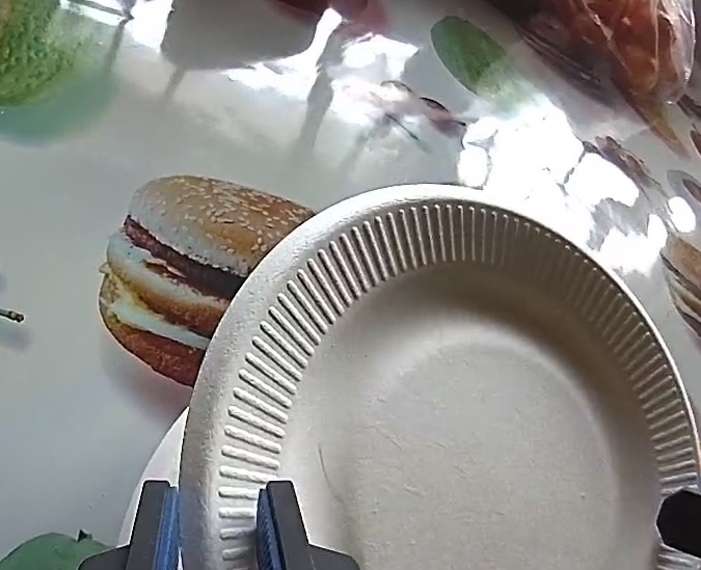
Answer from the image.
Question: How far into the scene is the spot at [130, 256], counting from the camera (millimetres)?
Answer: Approx. 191 millimetres

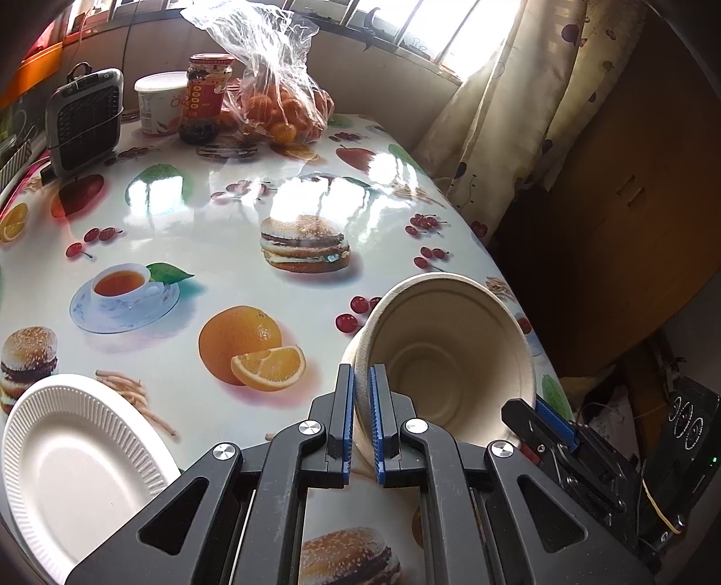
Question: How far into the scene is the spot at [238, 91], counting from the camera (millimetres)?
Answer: Approx. 324 millimetres

